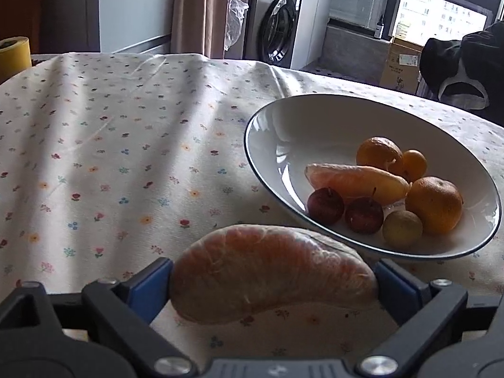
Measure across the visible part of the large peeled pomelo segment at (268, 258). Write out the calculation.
Real size ≈ 3.2 cm
Endpoints: (264, 225), (275, 308)
Size in pixels = sqrt((275 - 264)^2 + (308 - 225)^2) = 84 px
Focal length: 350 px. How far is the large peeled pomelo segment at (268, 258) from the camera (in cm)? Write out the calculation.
Depth = focal length * real size / size in pixels = 350 * 3.2 / 84 = 13.3 cm
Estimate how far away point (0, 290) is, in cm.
15.0
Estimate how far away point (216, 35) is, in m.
1.24
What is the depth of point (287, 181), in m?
0.25
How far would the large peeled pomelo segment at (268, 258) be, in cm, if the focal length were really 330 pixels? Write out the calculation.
Depth = focal length * real size / size in pixels = 330 * 3.2 / 84 = 12.6 cm
